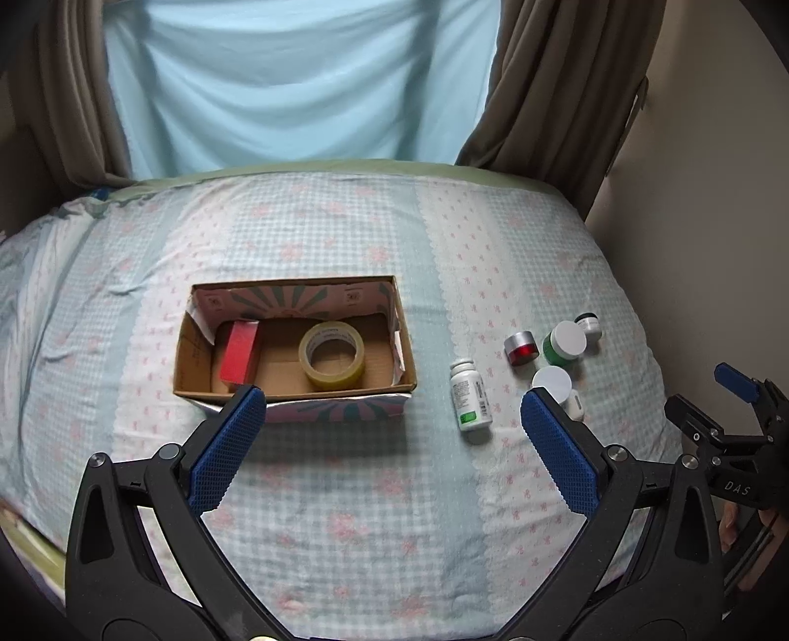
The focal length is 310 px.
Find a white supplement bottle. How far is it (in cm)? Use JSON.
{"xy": [472, 408], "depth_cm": 39.5}
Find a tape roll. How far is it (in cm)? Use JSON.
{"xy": [335, 330], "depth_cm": 45.0}
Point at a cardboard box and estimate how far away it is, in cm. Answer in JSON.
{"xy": [286, 308], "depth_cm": 45.4}
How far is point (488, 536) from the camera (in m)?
0.316
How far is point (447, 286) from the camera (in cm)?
55.5
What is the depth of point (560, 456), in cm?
7.8
